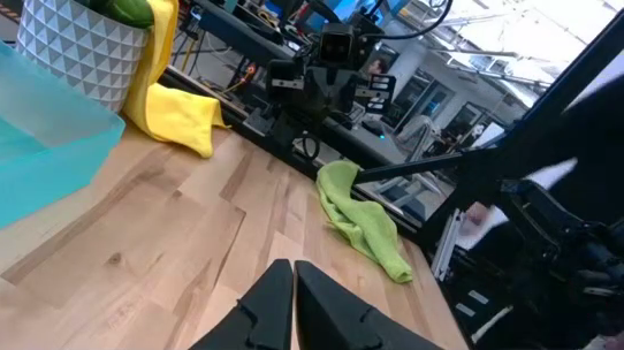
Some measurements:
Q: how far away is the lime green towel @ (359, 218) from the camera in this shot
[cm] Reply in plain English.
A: The range from the camera to the lime green towel @ (359, 218) is 49.7 cm.
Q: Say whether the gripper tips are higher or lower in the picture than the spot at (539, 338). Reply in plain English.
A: In the picture, the gripper tips appear higher than the spot at (539, 338).
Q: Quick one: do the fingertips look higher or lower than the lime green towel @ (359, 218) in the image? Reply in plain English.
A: The fingertips are lower in the image.
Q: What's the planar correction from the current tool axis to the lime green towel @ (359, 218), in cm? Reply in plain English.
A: In the gripper's frame, pointing the fingers straight at the lime green towel @ (359, 218) calls for a shift of 12.3 cm right and 12.3 cm down.
